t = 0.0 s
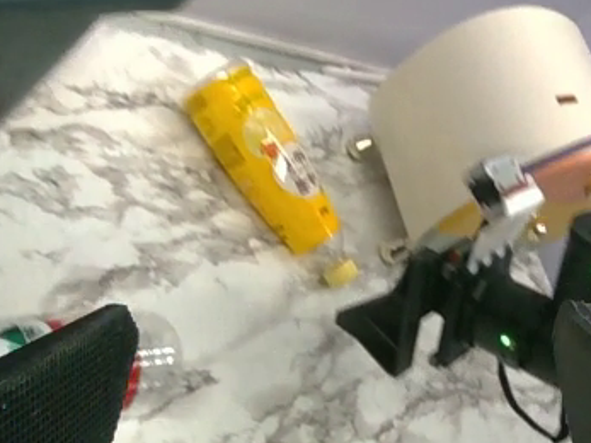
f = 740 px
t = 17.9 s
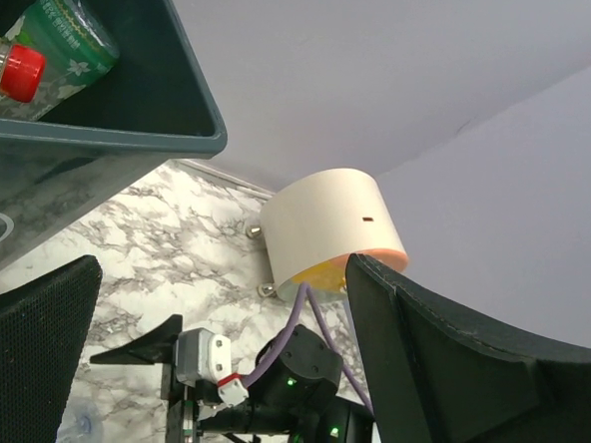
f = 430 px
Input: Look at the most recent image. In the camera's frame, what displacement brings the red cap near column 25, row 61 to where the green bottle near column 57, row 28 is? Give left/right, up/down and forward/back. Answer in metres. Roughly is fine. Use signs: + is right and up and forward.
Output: [0.01, 0.03, 0.03]
